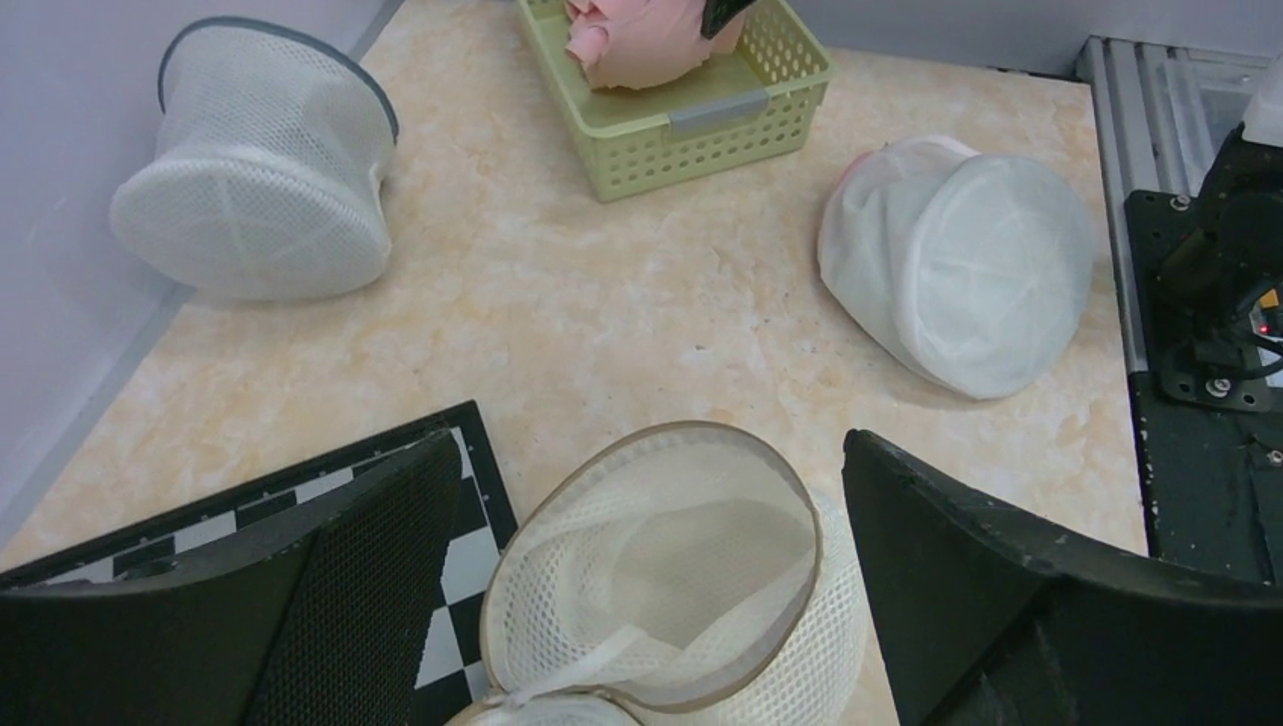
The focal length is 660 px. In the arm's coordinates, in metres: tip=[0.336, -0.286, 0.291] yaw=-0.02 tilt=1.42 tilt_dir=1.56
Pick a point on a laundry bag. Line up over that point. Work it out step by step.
Laundry bag: pixel (247, 212)
Going straight down, the gripper lands at: (678, 640)
Offset right in the image ≈ -0.256 m
Offset up in the image ≈ 0.223 m
Image right, in the arm's axes = (cos(yaw), sin(yaw)) = (cos(-0.02), sin(-0.02)) = (1.000, -0.020)
Image up, in the arm's axes = (-sin(yaw), cos(yaw)) = (0.020, 1.000)
Move = offset right * image right + offset up * image up = -0.256 * (1.000, -0.020) + 0.223 * (0.020, 1.000) = (-0.252, 0.228) m
New position = tip + move = (0.336, -0.286) + (-0.252, 0.228) = (0.084, -0.058) m
Distance to move = sqrt((-0.252)^2 + 0.228^2) = 0.340 m
Lined up to begin with (within 0.02 m)? 0.340 >= 0.02, so no
